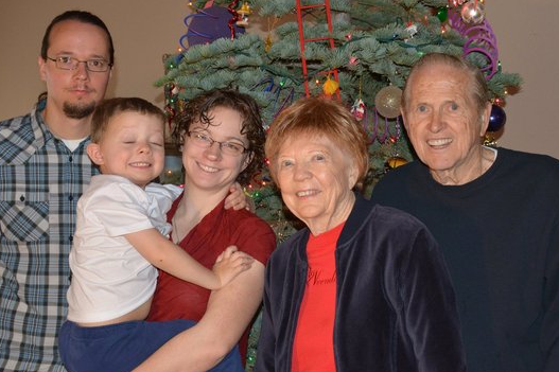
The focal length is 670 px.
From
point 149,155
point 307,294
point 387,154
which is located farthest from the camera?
point 387,154

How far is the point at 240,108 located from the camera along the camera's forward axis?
2.05m

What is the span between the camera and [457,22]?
2.73 m

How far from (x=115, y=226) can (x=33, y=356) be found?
712 mm

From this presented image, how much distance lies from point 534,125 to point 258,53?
1963mm

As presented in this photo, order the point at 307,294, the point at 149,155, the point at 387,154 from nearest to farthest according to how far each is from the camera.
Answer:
the point at 307,294 < the point at 149,155 < the point at 387,154

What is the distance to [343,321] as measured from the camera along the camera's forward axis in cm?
161

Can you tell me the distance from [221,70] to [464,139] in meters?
0.96

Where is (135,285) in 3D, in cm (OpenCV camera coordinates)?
(-41, 29, 191)

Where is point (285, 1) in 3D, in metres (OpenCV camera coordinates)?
(0.02, -0.66, 2.39)

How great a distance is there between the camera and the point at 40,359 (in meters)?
2.28

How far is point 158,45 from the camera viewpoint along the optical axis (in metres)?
5.17

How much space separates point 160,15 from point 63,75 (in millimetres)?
2892

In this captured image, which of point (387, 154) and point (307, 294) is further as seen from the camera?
point (387, 154)

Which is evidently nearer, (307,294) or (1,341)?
(307,294)

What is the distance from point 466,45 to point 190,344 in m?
1.59

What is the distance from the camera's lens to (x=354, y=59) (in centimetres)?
225

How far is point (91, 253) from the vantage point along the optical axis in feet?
6.32

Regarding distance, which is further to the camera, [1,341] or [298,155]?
[1,341]

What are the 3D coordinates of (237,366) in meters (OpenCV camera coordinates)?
(-0.12, 0.51, 1.89)

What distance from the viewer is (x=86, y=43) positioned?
2473 millimetres

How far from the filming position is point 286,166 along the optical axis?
1787 millimetres

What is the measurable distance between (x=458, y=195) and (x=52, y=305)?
4.61 ft
